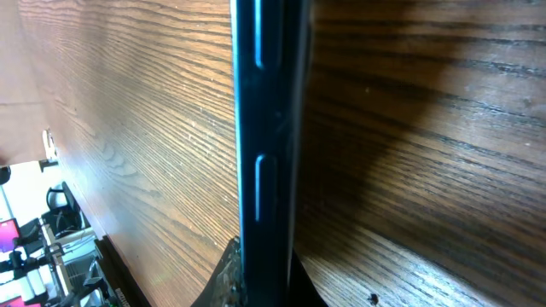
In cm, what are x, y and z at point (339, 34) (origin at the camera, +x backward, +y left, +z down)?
(-8.9, -2.2, -3.8)

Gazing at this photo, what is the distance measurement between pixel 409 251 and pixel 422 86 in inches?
2.06

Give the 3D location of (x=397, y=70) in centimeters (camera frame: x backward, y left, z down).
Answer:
(-7.9, -3.6, -2.3)

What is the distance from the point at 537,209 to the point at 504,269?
19 mm

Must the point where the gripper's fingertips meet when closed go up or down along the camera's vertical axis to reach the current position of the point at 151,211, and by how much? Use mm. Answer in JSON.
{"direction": "down", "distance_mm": 21}

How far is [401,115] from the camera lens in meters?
0.081

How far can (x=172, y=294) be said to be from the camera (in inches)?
10.84

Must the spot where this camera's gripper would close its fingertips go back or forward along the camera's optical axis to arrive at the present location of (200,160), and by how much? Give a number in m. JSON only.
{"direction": "forward", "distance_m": 0.077}

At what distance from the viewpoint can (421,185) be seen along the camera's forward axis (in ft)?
0.268

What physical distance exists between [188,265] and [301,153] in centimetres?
16.7

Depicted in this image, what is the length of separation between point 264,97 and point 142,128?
0.206m

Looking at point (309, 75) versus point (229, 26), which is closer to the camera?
point (309, 75)

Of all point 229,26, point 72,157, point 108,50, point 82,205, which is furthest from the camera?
point 82,205

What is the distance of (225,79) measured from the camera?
13.5 centimetres

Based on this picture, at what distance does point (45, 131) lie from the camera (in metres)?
0.680

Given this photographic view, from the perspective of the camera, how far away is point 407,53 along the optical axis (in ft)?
0.250

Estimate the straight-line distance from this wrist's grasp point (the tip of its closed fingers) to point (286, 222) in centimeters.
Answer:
4.1

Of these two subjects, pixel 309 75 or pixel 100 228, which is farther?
pixel 100 228

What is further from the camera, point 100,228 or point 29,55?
point 29,55

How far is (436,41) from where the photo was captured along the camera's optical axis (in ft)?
0.232

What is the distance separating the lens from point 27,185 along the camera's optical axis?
306.3 cm

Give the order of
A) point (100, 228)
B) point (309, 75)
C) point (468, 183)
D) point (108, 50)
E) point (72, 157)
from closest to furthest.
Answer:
1. point (468, 183)
2. point (309, 75)
3. point (108, 50)
4. point (100, 228)
5. point (72, 157)

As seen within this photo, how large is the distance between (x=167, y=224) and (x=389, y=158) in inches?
8.17

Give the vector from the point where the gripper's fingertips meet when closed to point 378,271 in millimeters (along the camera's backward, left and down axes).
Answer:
(-5, -39, 8)

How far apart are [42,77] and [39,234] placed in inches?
81.83

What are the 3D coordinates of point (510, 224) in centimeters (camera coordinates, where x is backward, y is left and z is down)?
(-6.9, -6.0, 1.8)

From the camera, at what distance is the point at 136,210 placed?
295 millimetres
